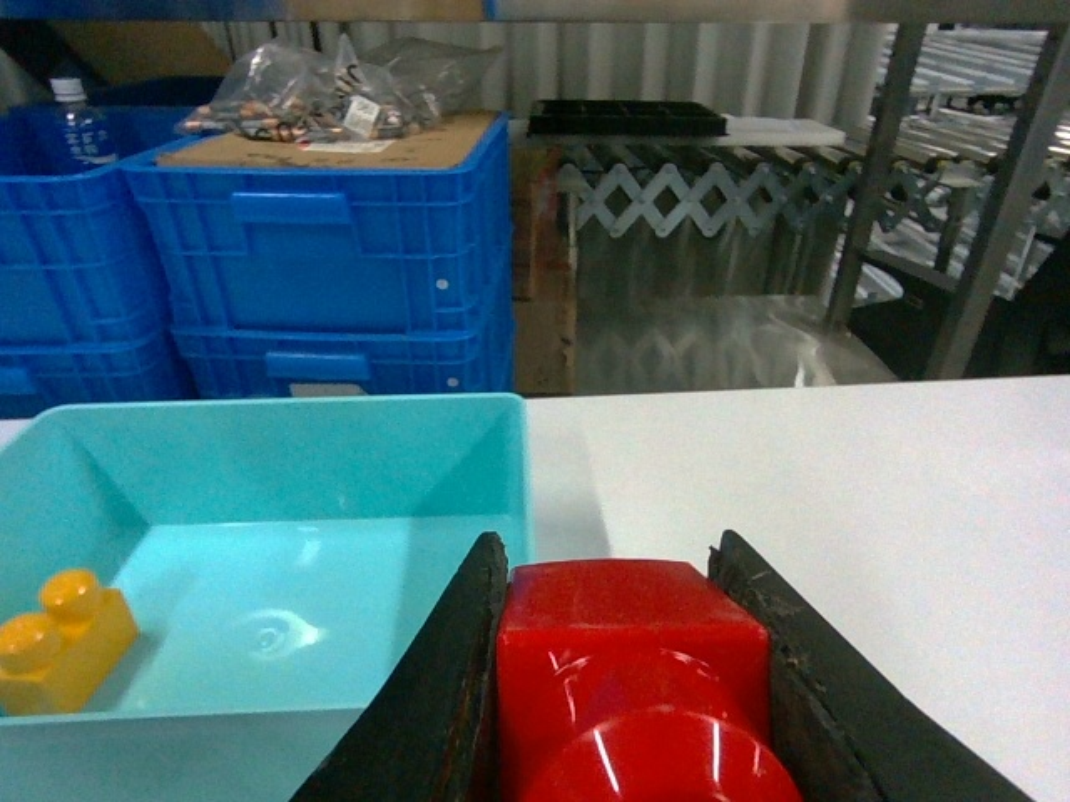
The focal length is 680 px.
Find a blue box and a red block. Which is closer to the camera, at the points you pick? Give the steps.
Blue box: at (270, 500), depth ≈ 47.9 cm
Red block: at (631, 667), depth ≈ 7.5 cm
Comparison: 7.5 < 47.9
Closer: red block
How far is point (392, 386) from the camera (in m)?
0.69
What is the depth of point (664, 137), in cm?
156.1
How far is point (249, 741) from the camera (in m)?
0.25
